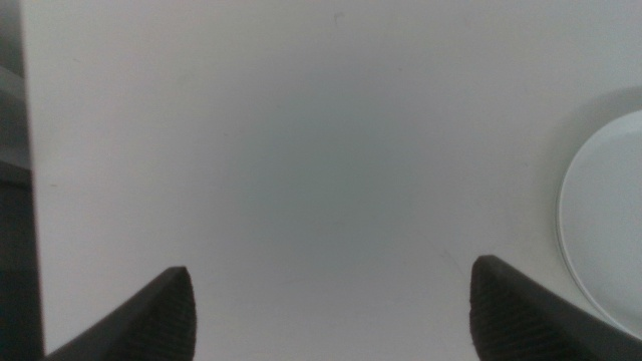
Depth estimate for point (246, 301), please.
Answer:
It's 14.3 inches away.
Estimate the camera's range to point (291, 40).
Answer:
Maybe 16.6 inches.
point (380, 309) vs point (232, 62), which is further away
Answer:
Point (232, 62), by depth.
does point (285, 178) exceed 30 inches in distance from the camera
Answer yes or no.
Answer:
No.
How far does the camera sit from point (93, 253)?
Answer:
Roughly 15.1 inches from the viewpoint.
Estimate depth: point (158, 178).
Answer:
The camera is 15.6 inches from point (158, 178).
